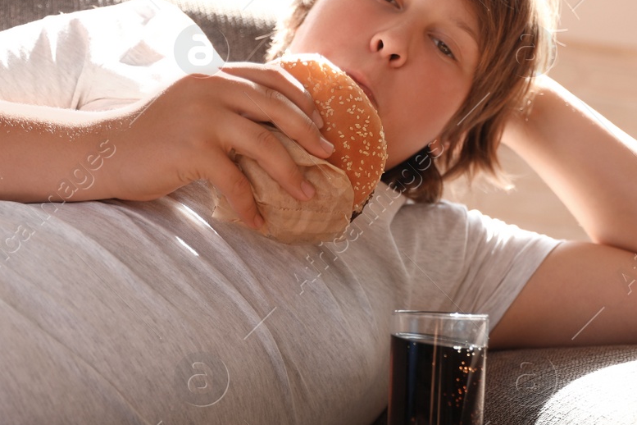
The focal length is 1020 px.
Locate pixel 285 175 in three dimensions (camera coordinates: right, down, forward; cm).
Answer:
(-3, -4, 109)

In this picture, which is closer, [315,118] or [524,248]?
[315,118]

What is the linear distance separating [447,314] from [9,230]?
0.46 metres

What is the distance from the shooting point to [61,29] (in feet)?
4.39

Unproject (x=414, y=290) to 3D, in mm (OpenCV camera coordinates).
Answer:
(127, 103, 1350)

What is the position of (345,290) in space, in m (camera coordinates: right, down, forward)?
(0.03, 0.09, 1.23)

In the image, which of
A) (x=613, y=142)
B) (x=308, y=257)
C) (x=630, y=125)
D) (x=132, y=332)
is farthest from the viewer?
(x=630, y=125)

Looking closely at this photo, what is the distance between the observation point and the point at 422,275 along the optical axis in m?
1.37

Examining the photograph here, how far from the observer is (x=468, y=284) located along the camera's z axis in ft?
4.60

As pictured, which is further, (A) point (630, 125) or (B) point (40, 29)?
(A) point (630, 125)

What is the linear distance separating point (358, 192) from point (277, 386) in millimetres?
240

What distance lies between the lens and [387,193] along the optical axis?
1.41m

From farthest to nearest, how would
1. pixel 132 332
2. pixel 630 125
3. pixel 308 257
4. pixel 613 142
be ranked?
pixel 630 125 → pixel 613 142 → pixel 308 257 → pixel 132 332

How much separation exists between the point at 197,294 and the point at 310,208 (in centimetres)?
15

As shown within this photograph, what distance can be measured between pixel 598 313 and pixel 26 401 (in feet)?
2.48

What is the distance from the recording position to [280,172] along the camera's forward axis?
108 cm

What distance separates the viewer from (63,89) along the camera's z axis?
131cm

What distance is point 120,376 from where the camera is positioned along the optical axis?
1.00m

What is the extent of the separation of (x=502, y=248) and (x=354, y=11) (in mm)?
400

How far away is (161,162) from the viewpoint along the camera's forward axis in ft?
3.61

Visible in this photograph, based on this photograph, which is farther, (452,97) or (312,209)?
(452,97)

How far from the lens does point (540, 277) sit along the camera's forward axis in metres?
1.39

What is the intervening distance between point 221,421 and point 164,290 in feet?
0.49
